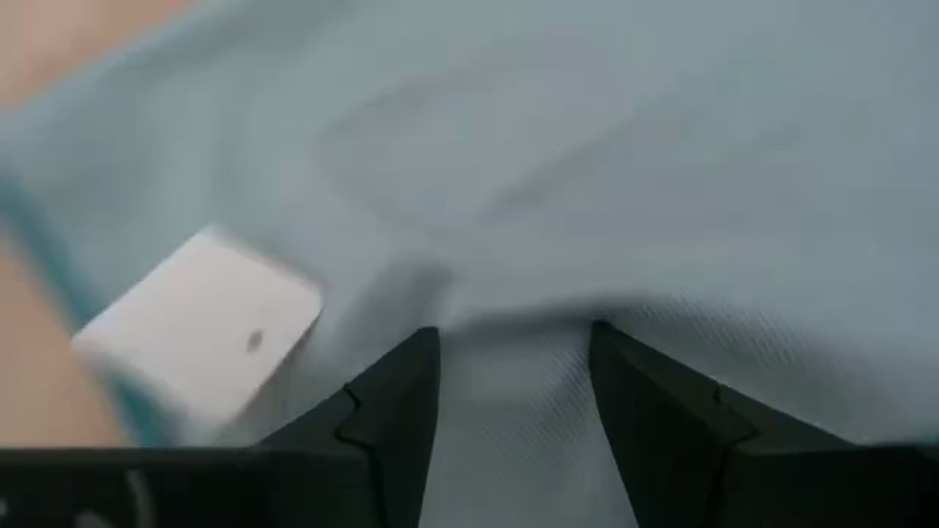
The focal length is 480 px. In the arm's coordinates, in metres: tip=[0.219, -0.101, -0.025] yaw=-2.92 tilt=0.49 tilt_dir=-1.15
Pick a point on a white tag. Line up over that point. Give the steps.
White tag: pixel (207, 317)
Where the gripper would land: (517, 351)
Offset right in the image ≈ -0.073 m
Offset up in the image ≈ 0.008 m
Image right, in the arm's axes = (cos(yaw), sin(yaw)) = (cos(-2.92), sin(-2.92)) = (-0.976, -0.220)
Image up, in the arm's axes = (-sin(yaw), cos(yaw)) = (0.220, -0.976)
Move = offset right × image right + offset up × image up = -0.073 × (-0.976, -0.220) + 0.008 × (0.220, -0.976) = (0.073, 0.008) m
Target = tip + move = (0.219, -0.101) + (0.073, 0.008) = (0.292, -0.093) m
Distance to move = √(0.073² + 0.008²) = 0.073 m
Lined up already (within 0.02 m)? 0.073 ≥ 0.02, so no
